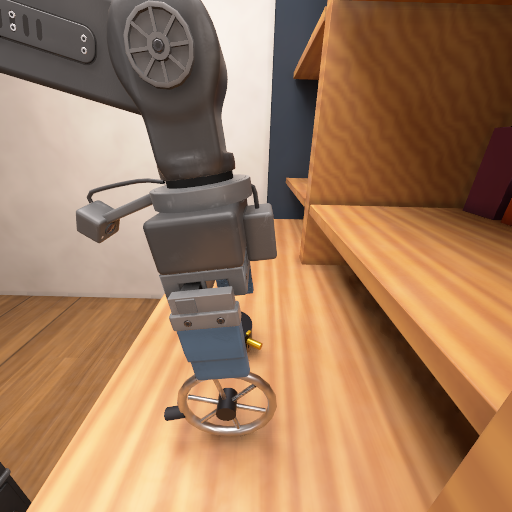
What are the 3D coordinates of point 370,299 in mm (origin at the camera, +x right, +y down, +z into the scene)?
(320, 121, 665)

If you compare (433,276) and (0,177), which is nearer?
(433,276)

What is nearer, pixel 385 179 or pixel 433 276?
pixel 433 276

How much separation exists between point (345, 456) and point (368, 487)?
0.037 meters

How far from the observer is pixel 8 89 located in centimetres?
134.5

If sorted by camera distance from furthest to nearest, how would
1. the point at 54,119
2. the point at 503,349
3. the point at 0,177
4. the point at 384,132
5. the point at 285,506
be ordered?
the point at 0,177 → the point at 54,119 → the point at 384,132 → the point at 285,506 → the point at 503,349

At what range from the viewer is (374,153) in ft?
2.297

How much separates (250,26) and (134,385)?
5.354 feet

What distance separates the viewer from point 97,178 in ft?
5.063

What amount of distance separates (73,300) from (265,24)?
2.243 metres

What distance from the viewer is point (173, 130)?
0.133 meters

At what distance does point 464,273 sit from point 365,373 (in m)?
0.239

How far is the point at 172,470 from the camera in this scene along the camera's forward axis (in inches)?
12.03

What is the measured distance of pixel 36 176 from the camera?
60.66 inches

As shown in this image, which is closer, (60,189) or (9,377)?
(9,377)

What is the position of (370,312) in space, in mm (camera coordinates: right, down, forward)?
(294, 145, 612)

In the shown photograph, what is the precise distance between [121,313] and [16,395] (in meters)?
0.666

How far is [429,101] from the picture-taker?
2.117ft

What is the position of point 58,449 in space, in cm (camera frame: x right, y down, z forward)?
(-80.4, 78.8, 97.0)

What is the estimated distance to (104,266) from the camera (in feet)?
5.943

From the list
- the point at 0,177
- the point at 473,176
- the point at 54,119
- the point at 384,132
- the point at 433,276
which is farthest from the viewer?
the point at 0,177

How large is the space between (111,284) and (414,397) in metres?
2.038

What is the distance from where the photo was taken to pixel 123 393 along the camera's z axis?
1.306ft
